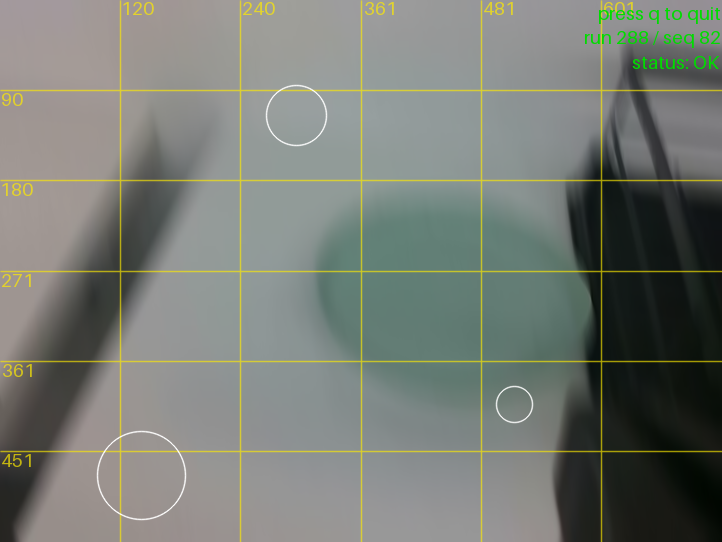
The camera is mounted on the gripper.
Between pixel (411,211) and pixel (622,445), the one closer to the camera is pixel (622,445).
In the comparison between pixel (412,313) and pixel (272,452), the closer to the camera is pixel (272,452).
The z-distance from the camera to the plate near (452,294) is 49.1 cm.
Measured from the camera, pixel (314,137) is 62.7 cm away.
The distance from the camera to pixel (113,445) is 39.1 cm.
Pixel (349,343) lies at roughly 44.2 cm from the camera.
